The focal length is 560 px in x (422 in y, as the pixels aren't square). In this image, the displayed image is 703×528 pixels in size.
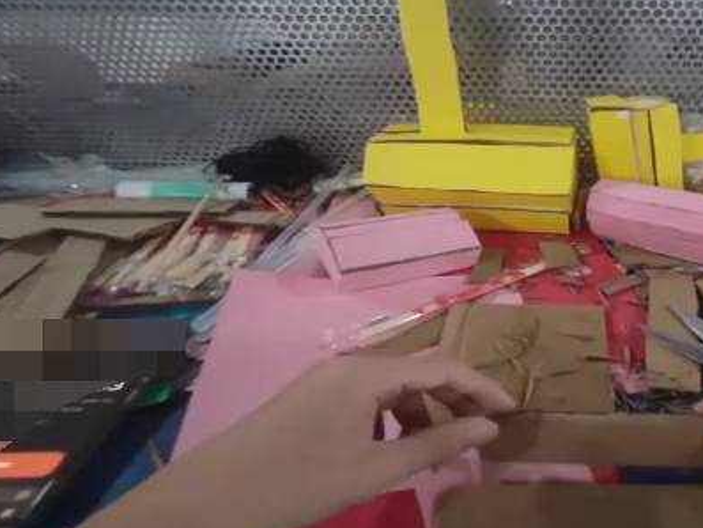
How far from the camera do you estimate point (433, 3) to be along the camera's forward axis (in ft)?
1.35

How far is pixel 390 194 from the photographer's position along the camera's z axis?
0.53 m

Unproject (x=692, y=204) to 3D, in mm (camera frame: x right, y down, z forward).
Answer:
(253, -58, 370)

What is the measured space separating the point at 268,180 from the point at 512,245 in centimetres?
28.4

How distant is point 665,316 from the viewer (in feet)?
1.20

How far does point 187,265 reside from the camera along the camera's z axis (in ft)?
1.71

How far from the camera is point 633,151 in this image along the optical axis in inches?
16.84

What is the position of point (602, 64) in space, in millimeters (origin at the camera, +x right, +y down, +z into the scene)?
(217, -243, 451)

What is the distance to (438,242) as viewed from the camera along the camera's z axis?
462 millimetres

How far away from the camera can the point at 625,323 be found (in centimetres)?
37.7

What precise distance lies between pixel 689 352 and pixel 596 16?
0.39m

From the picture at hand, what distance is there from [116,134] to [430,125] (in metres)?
0.53

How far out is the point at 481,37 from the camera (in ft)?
1.55

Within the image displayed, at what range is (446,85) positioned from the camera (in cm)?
46.1

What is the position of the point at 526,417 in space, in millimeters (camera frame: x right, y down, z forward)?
(91, 109, 295)
